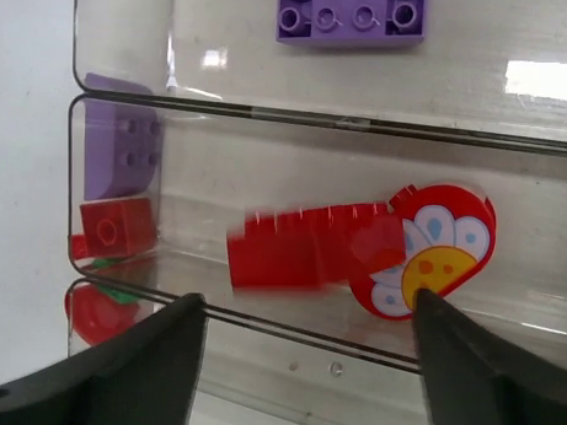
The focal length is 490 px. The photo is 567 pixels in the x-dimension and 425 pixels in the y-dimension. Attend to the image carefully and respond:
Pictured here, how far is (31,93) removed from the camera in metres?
0.31

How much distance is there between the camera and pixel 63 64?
294mm

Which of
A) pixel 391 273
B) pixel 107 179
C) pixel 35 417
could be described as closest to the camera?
pixel 35 417

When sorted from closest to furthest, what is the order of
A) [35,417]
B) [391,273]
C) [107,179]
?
[35,417]
[391,273]
[107,179]

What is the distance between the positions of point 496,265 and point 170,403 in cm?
15.3

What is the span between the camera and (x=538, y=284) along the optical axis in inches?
7.86

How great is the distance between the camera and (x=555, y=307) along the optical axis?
19.8 cm

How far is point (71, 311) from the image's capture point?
0.27 meters

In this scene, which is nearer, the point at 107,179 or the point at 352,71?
the point at 352,71

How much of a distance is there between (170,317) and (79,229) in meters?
0.20

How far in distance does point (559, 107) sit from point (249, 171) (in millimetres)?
145

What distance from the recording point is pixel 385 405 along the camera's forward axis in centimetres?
23.4

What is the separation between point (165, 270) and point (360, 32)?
15.8cm

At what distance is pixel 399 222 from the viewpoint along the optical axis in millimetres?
187

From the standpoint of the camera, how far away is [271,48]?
0.785ft

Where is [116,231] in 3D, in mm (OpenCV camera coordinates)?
(-87, 10, 264)

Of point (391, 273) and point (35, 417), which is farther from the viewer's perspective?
point (391, 273)

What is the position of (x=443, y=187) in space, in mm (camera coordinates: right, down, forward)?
(61, -10, 180)

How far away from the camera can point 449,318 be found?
0.359ft

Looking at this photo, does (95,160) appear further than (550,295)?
Yes

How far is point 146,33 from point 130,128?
0.178 ft

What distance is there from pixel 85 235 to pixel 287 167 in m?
0.11

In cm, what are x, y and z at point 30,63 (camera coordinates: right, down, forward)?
(-14.9, -8.8, 30.3)
